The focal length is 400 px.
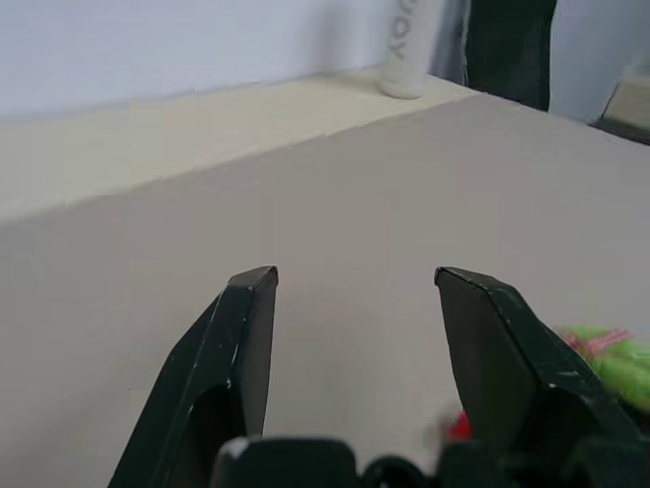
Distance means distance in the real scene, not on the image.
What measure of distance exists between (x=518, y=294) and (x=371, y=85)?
1.945 ft

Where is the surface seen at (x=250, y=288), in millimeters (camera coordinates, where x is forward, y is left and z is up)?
(77, 14, -8)

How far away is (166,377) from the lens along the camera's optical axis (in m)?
0.063

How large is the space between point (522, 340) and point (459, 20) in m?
0.937

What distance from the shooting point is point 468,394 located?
0.080 metres

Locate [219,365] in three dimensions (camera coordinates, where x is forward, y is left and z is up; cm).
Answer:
(6.2, 1.6, -1.9)

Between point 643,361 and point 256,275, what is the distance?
0.656ft

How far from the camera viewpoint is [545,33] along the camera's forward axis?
91.7 cm

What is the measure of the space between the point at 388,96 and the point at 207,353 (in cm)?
58.6

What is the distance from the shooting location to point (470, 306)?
83 mm

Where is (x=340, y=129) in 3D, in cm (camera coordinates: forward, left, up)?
(45.9, -1.9, 13.3)

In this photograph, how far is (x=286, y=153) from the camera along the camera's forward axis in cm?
39.4

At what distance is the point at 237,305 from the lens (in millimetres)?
72

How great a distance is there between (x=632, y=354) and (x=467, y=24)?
33.49 inches

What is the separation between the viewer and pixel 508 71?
34.94 inches

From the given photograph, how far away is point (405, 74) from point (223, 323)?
23.06 inches

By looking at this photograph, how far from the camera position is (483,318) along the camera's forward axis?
7.6 centimetres

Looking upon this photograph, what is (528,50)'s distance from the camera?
909 millimetres
